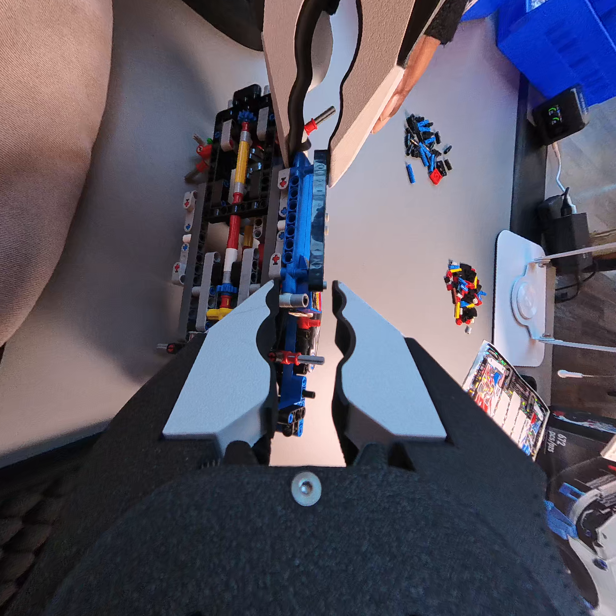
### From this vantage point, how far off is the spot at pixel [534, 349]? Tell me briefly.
Approximately 0.468 meters.

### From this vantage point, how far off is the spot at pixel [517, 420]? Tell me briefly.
Approximately 0.404 meters.

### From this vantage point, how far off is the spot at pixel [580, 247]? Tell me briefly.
Approximately 0.467 meters.

